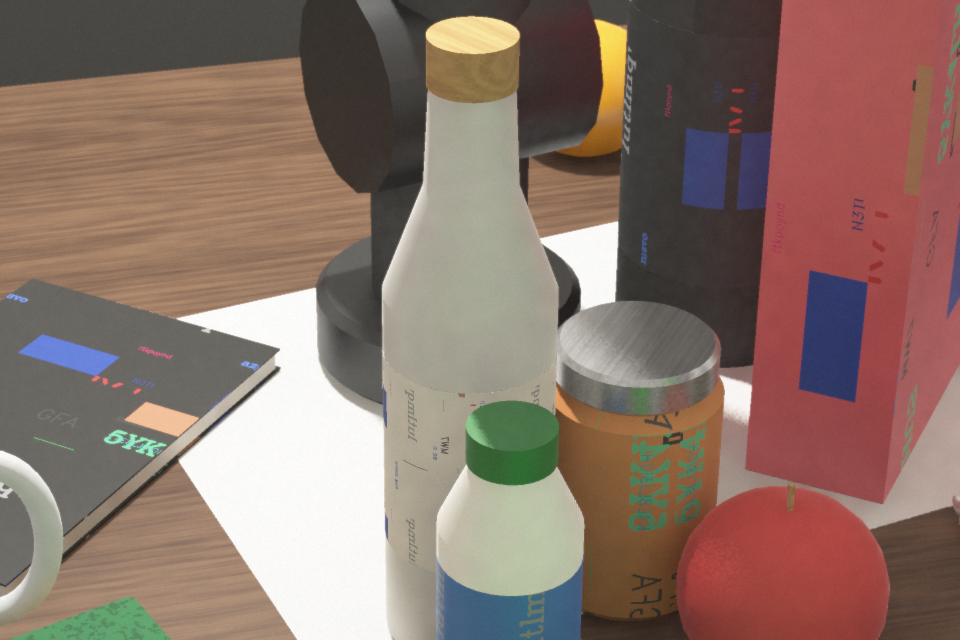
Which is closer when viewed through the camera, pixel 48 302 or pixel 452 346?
pixel 452 346

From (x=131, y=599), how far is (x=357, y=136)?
8.93 inches

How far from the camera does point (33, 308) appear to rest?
3.395 feet

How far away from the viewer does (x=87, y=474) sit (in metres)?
0.922

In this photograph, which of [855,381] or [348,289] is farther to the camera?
[348,289]

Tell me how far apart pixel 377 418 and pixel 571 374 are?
0.179 metres

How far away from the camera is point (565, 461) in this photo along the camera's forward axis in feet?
2.731

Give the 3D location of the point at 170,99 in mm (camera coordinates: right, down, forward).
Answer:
(-166, -118, 1252)

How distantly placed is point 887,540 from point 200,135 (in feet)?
1.534

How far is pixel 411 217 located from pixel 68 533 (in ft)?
0.691

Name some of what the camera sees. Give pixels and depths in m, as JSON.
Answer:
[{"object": "book", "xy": [105, 404], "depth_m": 0.967}, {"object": "bottle", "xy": [510, 533], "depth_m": 0.746}]

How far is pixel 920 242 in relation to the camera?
0.880 m

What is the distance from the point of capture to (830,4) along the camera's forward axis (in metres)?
0.838

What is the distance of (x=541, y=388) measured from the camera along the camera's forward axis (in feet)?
2.599

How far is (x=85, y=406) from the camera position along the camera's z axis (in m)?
0.965

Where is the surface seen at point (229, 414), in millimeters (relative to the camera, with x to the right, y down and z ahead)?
(-105, 40, 980)

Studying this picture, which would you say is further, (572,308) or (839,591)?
(572,308)

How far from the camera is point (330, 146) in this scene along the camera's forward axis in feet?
3.176
